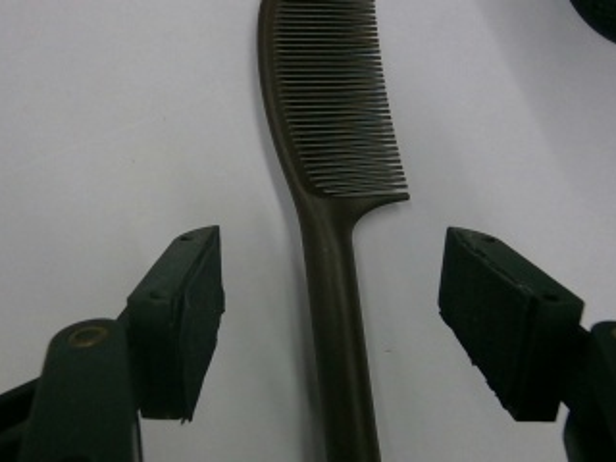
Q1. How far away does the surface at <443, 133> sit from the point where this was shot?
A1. The surface at <443, 133> sits about 179 millimetres away.

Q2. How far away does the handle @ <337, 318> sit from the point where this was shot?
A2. The handle @ <337, 318> sits about 153 millimetres away.

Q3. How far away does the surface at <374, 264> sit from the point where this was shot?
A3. The surface at <374, 264> sits about 169 millimetres away.

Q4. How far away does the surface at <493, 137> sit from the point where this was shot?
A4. The surface at <493, 137> sits about 182 millimetres away.

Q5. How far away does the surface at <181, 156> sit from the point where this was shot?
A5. The surface at <181, 156> sits about 163 millimetres away.

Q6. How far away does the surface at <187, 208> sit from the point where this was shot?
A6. The surface at <187, 208> sits about 161 millimetres away.

